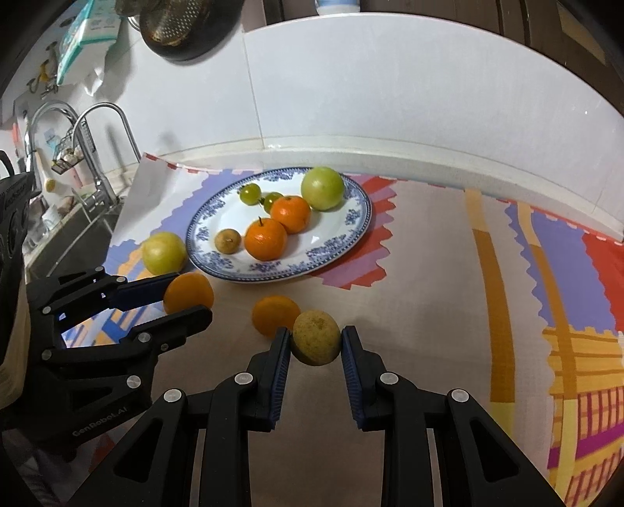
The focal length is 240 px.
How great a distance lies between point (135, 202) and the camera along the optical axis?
33.3cm

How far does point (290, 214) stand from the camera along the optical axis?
22.9 centimetres

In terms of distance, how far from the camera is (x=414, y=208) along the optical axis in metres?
0.265

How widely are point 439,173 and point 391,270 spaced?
17.6 centimetres

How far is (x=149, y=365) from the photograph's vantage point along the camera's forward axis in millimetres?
86

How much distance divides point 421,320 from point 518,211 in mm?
245

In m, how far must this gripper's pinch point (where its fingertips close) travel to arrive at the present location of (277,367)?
0.046

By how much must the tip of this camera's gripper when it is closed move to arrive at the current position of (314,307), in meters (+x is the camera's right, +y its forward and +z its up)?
(-0.002, 0.059, 0.006)

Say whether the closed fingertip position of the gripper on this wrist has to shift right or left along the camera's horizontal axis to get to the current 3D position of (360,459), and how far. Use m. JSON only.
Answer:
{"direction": "right", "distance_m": 0.025}

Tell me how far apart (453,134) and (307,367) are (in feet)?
1.035

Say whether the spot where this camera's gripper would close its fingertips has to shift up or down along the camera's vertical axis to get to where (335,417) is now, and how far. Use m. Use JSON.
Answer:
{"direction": "down", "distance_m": 0.056}

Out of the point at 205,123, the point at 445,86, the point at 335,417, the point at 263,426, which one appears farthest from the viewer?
the point at 205,123

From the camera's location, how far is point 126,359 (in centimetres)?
7.9

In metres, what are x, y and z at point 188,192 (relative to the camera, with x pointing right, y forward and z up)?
(-0.229, 0.375, 0.138)

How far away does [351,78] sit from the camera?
23.1 cm

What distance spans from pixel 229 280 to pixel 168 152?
0.417 metres

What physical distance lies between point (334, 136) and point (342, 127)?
0.066 ft

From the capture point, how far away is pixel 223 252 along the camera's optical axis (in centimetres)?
22.9

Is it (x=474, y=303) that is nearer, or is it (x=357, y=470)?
(x=357, y=470)

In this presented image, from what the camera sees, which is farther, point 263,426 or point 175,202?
point 175,202

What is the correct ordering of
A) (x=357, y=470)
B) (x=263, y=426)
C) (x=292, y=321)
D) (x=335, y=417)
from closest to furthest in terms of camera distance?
1. (x=263, y=426)
2. (x=357, y=470)
3. (x=335, y=417)
4. (x=292, y=321)

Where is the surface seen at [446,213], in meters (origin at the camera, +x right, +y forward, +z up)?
(0.157, 0.253, 0.066)

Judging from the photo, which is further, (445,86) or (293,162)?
(293,162)

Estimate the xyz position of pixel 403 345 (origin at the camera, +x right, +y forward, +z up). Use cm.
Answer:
(6.2, 15.8, -5.5)

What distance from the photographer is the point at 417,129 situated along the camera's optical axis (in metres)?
0.255

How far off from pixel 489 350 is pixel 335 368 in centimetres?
12.0

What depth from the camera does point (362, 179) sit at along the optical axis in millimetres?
307
